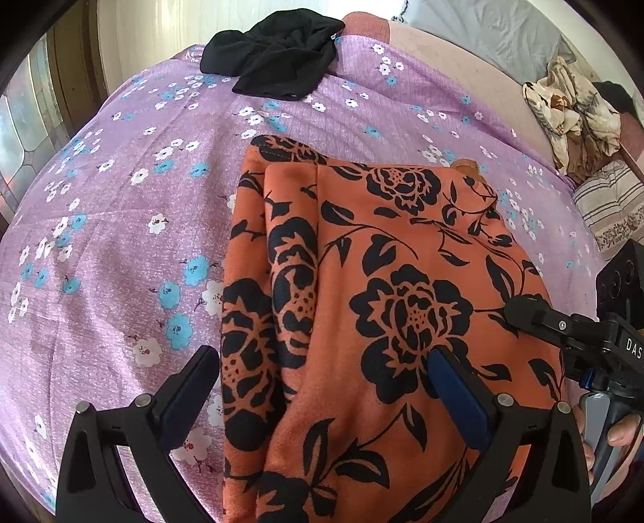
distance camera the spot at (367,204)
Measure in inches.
6.4in
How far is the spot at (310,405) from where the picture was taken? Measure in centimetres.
8.1cm
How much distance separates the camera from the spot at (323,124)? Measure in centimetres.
28.5cm
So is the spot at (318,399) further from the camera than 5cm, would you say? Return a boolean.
true
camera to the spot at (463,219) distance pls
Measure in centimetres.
19.0cm
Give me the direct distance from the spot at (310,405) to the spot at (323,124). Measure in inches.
12.6in
